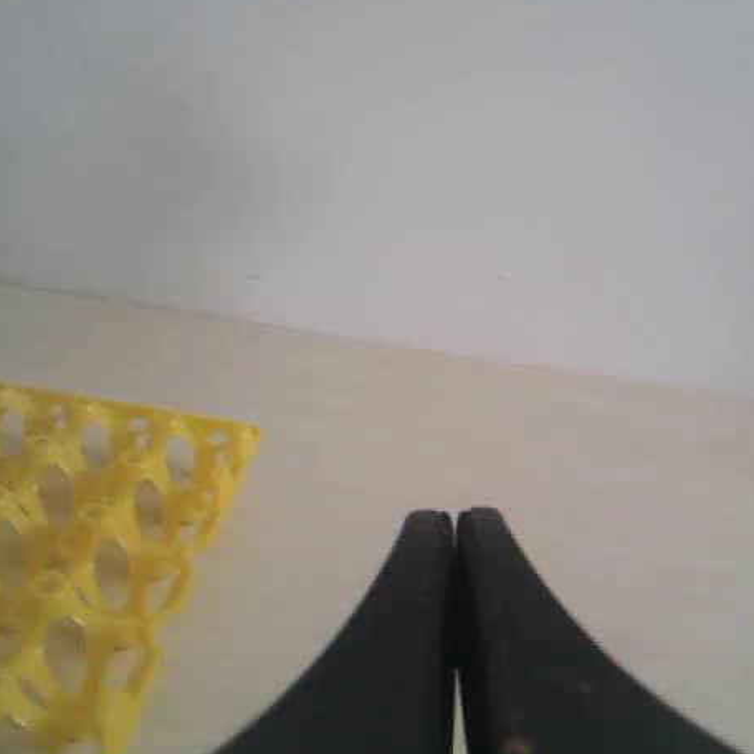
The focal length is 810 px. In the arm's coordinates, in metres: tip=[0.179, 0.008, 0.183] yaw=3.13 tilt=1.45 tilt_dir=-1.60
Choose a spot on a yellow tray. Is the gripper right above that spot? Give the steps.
Yellow tray: at (40, 549)
Going straight down, the gripper lands: below the image
Error right in the image ≈ -0.145 m
Error up in the image ≈ 0.189 m
Image right, in the arm's axes = (cos(yaw), sin(yaw)) = (cos(3.13), sin(3.13)) = (-1.000, 0.012)
Image up, in the arm's axes = (-sin(yaw), cos(yaw)) = (-0.012, -1.000)
Move = error right × image right + error up × image up = -0.145 × (-1.000, 0.012) + 0.189 × (-0.012, -1.000) = (0.143, -0.191) m
Goal = tip + move = (0.179, 0.008) + (0.143, -0.191) = (0.322, -0.183) m
Distance to move = √(0.143² + (-0.191)²) = 0.239 m
Lined up (within 0.02 m)? 0.239 ≥ 0.02, so no
